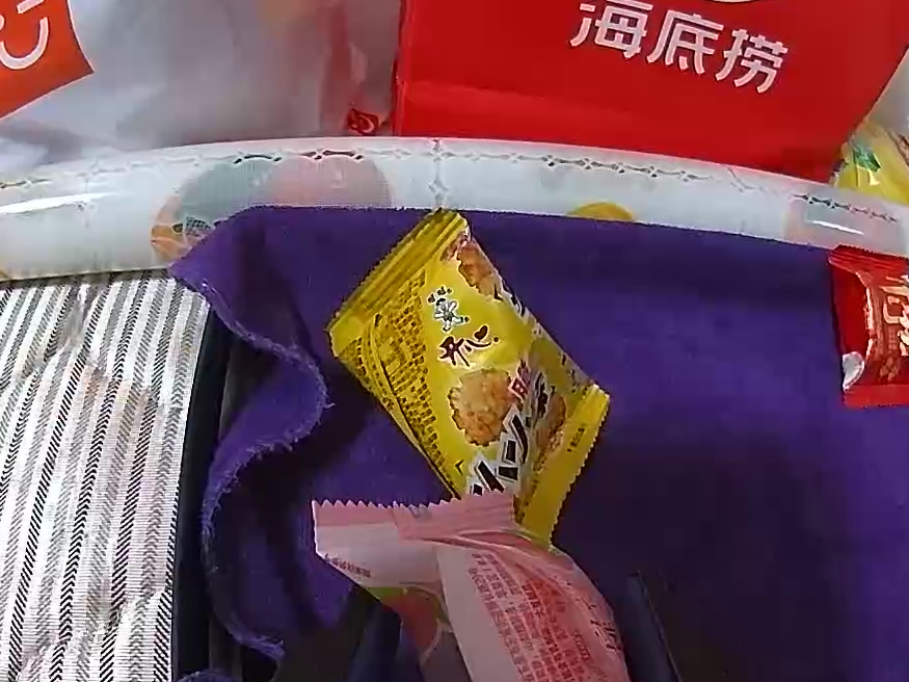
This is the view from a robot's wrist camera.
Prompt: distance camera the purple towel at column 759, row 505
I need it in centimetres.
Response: 19.9

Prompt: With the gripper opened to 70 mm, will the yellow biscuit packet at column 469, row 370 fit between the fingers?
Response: Yes.

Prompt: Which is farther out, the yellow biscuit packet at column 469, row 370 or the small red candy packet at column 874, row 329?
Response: small red candy packet

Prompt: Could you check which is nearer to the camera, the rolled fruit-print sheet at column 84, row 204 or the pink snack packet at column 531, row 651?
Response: pink snack packet

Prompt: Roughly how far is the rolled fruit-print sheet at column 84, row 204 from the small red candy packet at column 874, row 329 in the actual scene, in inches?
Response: 12.0

